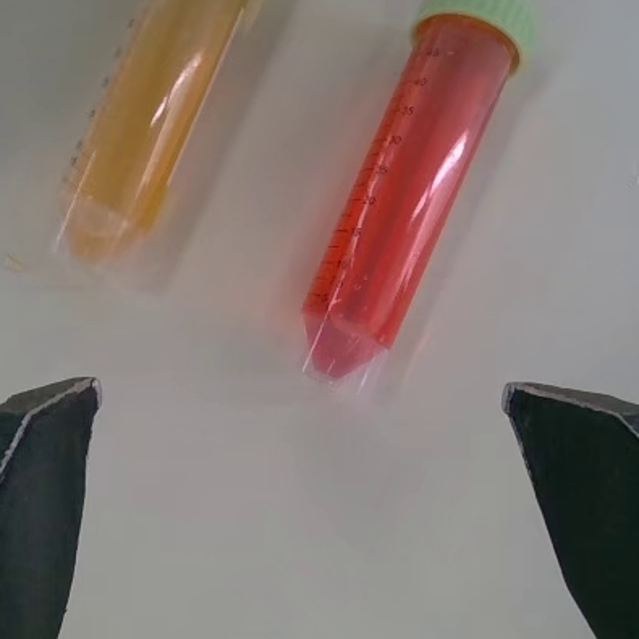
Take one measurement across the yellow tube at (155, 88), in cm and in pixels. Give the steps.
Physical span ≈ 2.8 cm
Edge pixels: (114, 69), (199, 109)
Apparent span = √((199 − 114)² + (109 − 69)²) = 94 px
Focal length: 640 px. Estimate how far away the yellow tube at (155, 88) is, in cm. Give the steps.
Depth = focal length × physical span / apparent span = 640 × 2.8 / 94 = 19.1 cm
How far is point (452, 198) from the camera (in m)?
0.181
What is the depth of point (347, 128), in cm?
20.9
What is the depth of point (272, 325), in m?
0.205
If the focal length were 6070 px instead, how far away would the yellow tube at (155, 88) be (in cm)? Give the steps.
Depth = focal length × physical span / apparent span = 6070 × 2.8 / 94 = 180.8 cm
